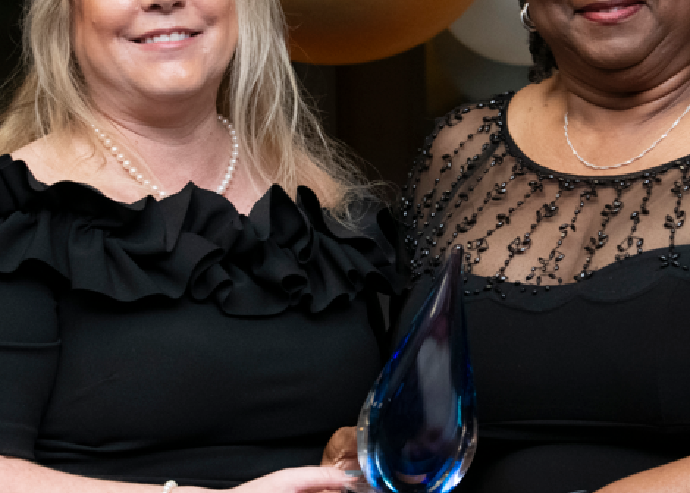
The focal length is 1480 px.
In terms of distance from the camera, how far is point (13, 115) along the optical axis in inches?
67.2

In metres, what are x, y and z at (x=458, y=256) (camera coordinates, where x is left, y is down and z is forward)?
(-0.11, 0.01, 1.43)

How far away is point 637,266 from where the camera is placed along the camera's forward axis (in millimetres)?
1528

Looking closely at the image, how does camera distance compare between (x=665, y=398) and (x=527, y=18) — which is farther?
(x=527, y=18)

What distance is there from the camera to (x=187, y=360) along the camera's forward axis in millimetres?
1532

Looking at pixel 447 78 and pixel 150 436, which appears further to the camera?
pixel 447 78

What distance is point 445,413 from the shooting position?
1400mm

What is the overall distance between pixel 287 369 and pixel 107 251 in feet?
0.73

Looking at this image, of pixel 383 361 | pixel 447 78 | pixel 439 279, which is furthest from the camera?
pixel 447 78

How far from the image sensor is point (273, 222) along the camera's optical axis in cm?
164

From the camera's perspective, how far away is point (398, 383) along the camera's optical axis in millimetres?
1381

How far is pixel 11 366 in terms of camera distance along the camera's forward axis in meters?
1.49

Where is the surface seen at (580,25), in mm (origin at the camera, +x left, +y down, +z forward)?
(-259, -243, 1617)

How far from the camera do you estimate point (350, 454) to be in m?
1.53

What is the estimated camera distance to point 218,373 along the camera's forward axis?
1.54 meters

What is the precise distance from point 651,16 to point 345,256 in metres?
0.42

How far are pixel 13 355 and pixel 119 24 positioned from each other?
15.0 inches

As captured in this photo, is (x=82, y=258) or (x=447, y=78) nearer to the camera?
(x=82, y=258)

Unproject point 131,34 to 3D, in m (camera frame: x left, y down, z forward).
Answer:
(0.23, -0.23, 1.62)

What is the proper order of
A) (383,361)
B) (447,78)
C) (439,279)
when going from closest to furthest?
(439,279) < (383,361) < (447,78)

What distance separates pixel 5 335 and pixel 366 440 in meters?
0.38

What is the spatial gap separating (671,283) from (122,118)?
25.1 inches

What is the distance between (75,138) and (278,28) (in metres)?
0.30
